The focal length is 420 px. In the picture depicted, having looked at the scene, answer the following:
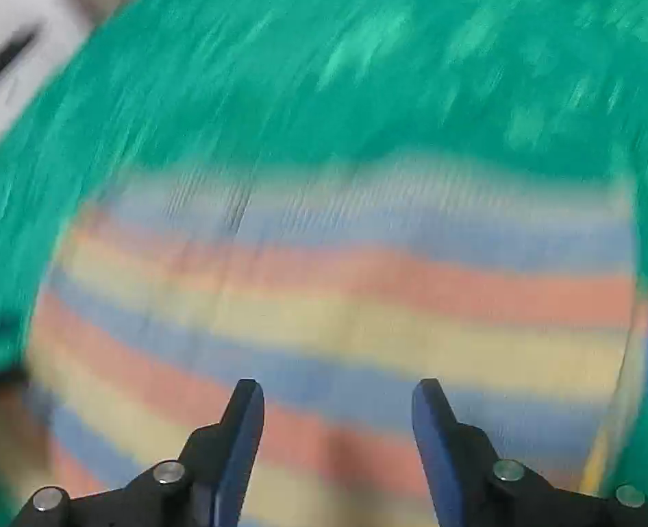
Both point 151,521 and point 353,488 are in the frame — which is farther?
point 353,488

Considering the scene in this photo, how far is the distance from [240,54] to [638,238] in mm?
431

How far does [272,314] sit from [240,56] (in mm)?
342

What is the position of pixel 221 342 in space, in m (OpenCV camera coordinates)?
(-0.058, 0.044, 0.229)

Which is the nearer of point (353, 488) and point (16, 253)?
point (353, 488)

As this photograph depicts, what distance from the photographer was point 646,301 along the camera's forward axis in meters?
0.155

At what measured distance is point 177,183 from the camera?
336 mm

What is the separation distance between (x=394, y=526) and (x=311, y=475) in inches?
1.75

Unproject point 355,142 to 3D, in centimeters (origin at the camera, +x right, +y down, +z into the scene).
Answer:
(2.1, -8.2, 27.8)

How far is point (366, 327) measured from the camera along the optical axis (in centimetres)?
20.1

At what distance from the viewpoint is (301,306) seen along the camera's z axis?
0.221 metres

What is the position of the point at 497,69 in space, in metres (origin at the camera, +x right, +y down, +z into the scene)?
(0.127, -0.145, 0.270)

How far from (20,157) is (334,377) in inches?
29.37

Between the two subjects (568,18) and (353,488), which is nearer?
(353,488)

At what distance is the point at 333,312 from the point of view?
212 mm

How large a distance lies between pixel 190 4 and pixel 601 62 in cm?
74.2

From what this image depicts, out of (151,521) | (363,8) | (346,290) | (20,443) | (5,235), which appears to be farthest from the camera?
(5,235)

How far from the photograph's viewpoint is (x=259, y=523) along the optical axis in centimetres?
16.7

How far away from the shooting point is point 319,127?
30.4 cm

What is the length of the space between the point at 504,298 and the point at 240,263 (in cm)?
15.5

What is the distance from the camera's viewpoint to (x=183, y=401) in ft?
0.718

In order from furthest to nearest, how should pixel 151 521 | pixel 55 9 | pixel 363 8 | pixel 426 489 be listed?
pixel 55 9 → pixel 363 8 → pixel 426 489 → pixel 151 521

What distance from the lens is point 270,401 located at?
0.199 m
